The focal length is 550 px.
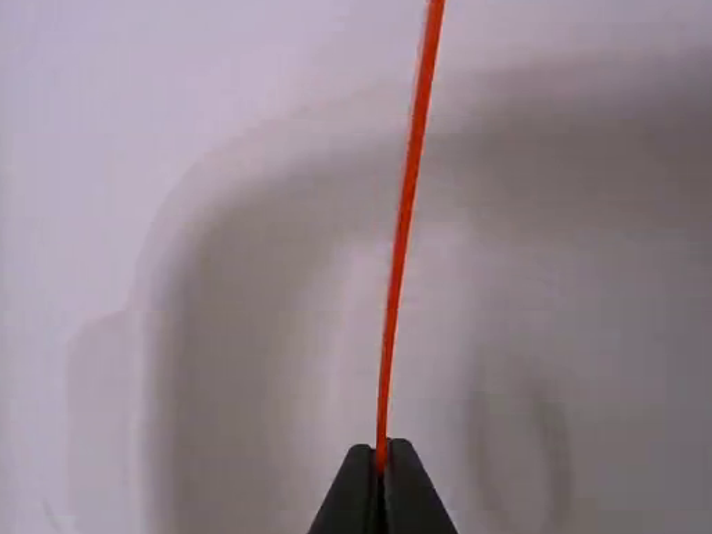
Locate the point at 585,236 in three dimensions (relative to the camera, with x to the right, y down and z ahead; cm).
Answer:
(4.8, -0.6, 11.1)

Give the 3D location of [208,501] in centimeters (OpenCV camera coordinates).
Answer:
(-4.6, 7.4, 17.2)

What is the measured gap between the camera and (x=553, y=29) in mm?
116

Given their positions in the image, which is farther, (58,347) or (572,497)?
(58,347)

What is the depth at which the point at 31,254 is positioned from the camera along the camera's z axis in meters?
0.214

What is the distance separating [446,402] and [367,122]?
0.072m

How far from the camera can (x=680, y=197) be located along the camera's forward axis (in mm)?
101

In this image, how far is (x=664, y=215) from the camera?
0.103m

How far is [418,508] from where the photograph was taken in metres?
0.068

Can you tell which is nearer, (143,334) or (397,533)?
(397,533)

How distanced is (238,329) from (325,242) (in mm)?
40

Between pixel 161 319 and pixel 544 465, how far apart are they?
0.408ft

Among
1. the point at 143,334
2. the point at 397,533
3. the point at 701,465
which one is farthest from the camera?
the point at 143,334

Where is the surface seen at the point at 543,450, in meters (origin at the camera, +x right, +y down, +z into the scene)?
(0.041, 0.040, 0.117)

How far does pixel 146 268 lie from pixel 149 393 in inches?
1.64

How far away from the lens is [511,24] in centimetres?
12.0

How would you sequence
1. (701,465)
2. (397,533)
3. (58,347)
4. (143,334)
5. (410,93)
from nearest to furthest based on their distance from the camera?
1. (397,533)
2. (701,465)
3. (410,93)
4. (143,334)
5. (58,347)

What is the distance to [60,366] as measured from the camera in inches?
8.19

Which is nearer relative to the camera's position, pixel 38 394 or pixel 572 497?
pixel 572 497

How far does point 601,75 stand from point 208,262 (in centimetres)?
11.8

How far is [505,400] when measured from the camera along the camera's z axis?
0.121 meters

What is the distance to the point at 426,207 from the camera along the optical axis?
0.425 feet

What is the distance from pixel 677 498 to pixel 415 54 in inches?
4.44
